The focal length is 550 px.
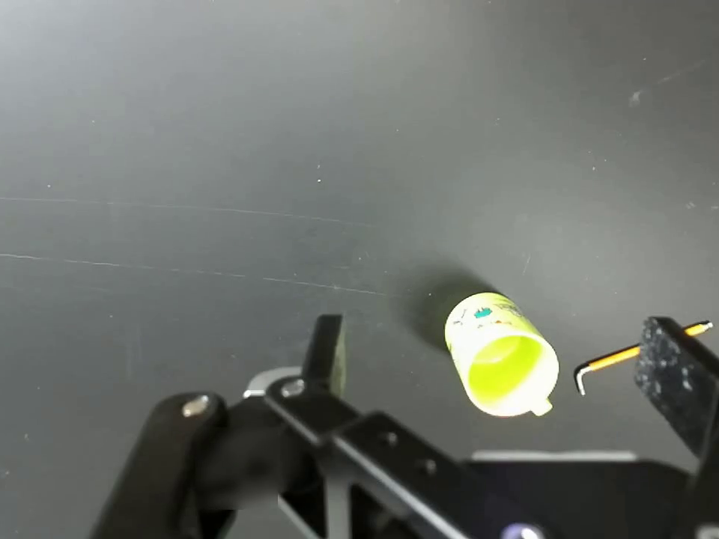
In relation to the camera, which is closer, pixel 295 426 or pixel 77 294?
pixel 295 426

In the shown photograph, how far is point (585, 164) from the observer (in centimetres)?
52.1

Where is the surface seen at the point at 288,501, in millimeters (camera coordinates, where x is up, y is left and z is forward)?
(-48, 15, 115)

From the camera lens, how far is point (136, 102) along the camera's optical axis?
48.9cm

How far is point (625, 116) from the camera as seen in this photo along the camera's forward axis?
50.6 centimetres

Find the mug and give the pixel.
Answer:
(483, 325)

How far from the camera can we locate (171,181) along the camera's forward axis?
1.686 ft

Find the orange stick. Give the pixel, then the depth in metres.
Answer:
(613, 358), 0.592 metres

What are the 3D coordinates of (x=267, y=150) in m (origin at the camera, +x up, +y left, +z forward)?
(0.108, 0.084, 0.506)

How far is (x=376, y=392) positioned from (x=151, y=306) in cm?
24.8

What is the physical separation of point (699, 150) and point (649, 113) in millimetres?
68

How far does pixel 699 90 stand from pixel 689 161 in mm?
66

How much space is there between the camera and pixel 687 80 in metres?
0.497

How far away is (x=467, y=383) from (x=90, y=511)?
45.9 cm

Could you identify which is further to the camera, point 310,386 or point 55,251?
point 55,251

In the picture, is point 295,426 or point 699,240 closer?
point 295,426

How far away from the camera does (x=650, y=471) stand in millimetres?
92

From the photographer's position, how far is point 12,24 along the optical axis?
0.465 meters

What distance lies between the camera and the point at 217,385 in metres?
0.589
